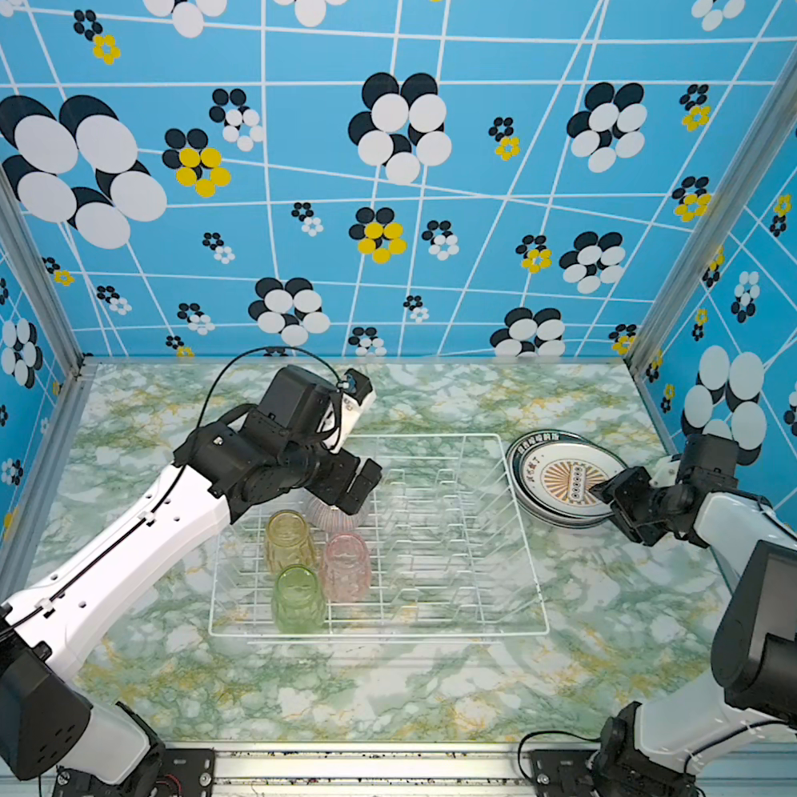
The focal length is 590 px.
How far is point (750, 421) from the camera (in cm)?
94.5
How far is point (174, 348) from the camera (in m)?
1.245
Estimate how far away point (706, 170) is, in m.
0.942
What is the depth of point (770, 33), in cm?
79.6
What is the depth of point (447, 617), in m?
0.883
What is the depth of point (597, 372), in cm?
120.9
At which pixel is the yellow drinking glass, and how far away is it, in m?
(289, 541), 0.843 m
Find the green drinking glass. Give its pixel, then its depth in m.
(300, 606), 0.791 m
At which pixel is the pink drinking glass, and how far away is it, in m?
(346, 566), 0.829 m
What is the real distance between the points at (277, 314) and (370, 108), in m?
0.429
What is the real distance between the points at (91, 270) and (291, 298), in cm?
37.7
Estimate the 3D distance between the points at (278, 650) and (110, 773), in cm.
29.7
